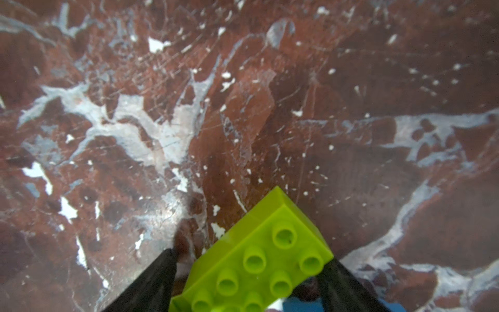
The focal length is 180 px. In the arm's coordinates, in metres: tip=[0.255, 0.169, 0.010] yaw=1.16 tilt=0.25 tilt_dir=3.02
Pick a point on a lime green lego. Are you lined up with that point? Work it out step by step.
Lime green lego: pixel (273, 250)
Going straight down, the gripper lands at: (241, 257)
Error right in the picture ≈ 0.014 m
Error up in the picture ≈ 0.017 m
Picture right, in the arm's axes = (cos(yaw), sin(yaw)) = (cos(1.16), sin(1.16)) = (0.399, 0.917)
Picture up, in the arm's axes = (-sin(yaw), cos(yaw)) = (-0.917, 0.399)
Move = error right · picture right + error up · picture up = 0.014 · (0.399, 0.917) + 0.017 · (-0.917, 0.399) = (-0.010, 0.020) m
Target = tip + move = (0.255, 0.169) + (-0.010, 0.020) = (0.245, 0.189) m
Distance to move = √((-0.010)² + 0.020²) = 0.022 m
Lined up (within 0.02 m)? 0.022 ≥ 0.02, so no
